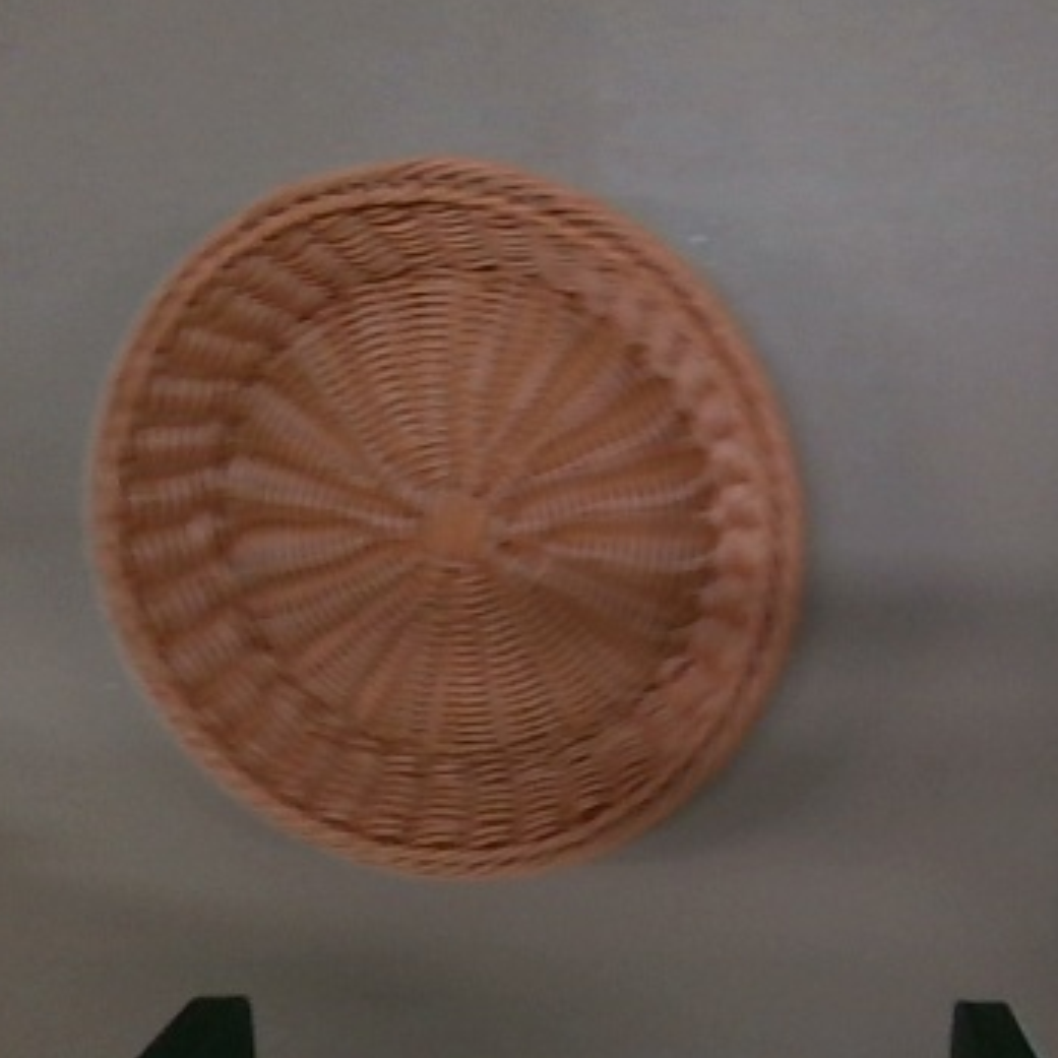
Width-wise, the basket comes in at 11 inches.
The distance between the lens and the basket is 20 inches.
